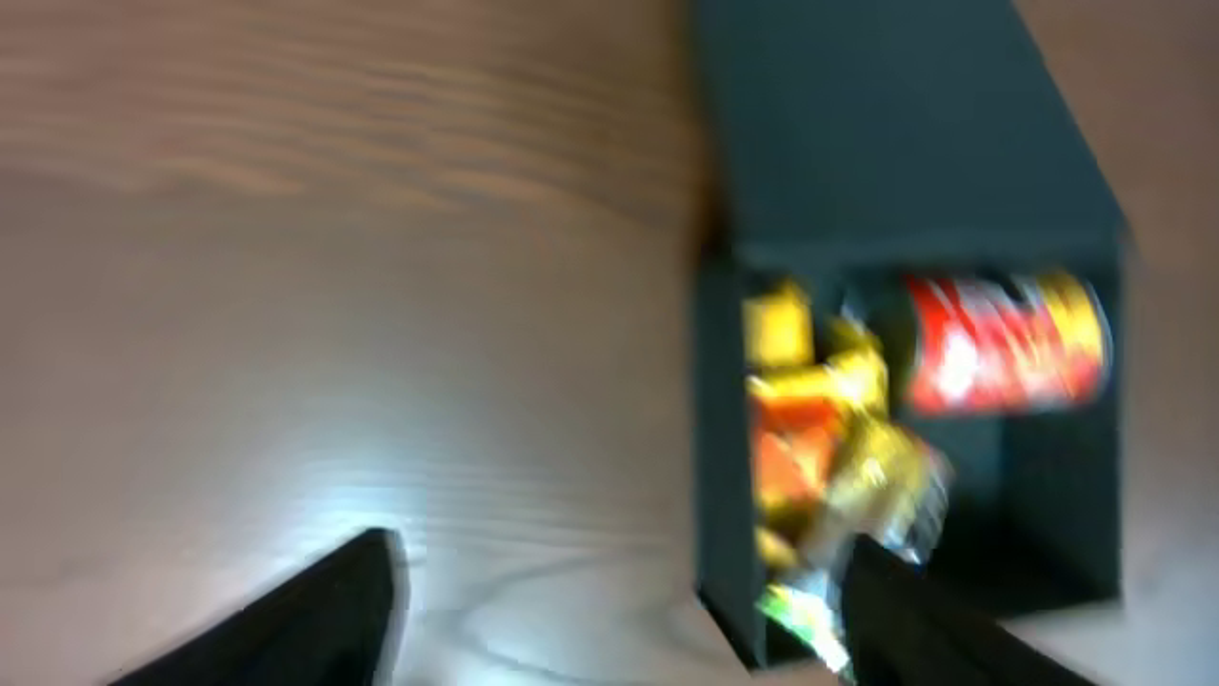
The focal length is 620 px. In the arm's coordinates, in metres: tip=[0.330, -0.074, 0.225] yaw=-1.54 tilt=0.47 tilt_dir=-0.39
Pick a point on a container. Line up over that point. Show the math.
Container: pixel (896, 155)
Spot straight below the gripper: (521, 395)
Error right in the picture: about 0.167 m
Error up in the picture: about 0.117 m
Picture right, in the arm's axes = (cos(yaw), sin(yaw)) = (cos(-1.54), sin(-1.54)) = (0.031, -1.000)
Picture up, in the arm's axes = (-sin(yaw), cos(yaw)) = (1.000, 0.031)
Move = error right * picture right + error up * picture up = 0.167 * (0.031, -1.000) + 0.117 * (1.000, 0.031) = (0.122, -0.163) m
New position = tip + move = (0.330, -0.074) + (0.122, -0.163) = (0.452, -0.237) m
Distance to move = sqrt(0.122^2 + (-0.163)^2) = 0.204 m
Lined up before the move (within 0.02 m)? 0.204 >= 0.02, so no
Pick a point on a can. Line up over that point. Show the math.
Can: pixel (1000, 343)
Spot straight below the gripper: (521, 395)
Error right in the picture: about 0.224 m
Error up in the picture: about 0.030 m
Picture right, in the arm's axes = (cos(yaw), sin(yaw)) = (cos(-1.54), sin(-1.54)) = (0.031, -1.000)
Picture up, in the arm's axes = (-sin(yaw), cos(yaw)) = (1.000, 0.031)
Move = error right * picture right + error up * picture up = 0.224 * (0.031, -1.000) + 0.030 * (1.000, 0.031) = (0.037, -0.223) m
New position = tip + move = (0.330, -0.074) + (0.037, -0.223) = (0.367, -0.297) m
Distance to move = sqrt(0.037^2 + (-0.223)^2) = 0.226 m
Lined up before the move (within 0.02 m)? 0.226 >= 0.02, so no
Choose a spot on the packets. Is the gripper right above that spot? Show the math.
Packets: pixel (819, 420)
Spot straight below the gripper: (521, 395)
Error right in the picture: about 0.144 m
Error up in the picture: about -0.009 m
Picture right, in the arm's axes = (cos(yaw), sin(yaw)) = (cos(-1.54), sin(-1.54)) = (0.031, -1.000)
Picture up, in the arm's axes = (-sin(yaw), cos(yaw)) = (1.000, 0.031)
Move = error right * picture right + error up * picture up = 0.144 * (0.031, -1.000) + (-0.009) * (1.000, 0.031) = (-0.005, -0.144) m
New position = tip + move = (0.330, -0.074) + (-0.005, -0.144) = (0.325, -0.218) m
Distance to move = sqrt((-0.005)^2 + (-0.144)^2) = 0.144 m
Lined up (within 0.02 m)? 0.144 >= 0.02, so no
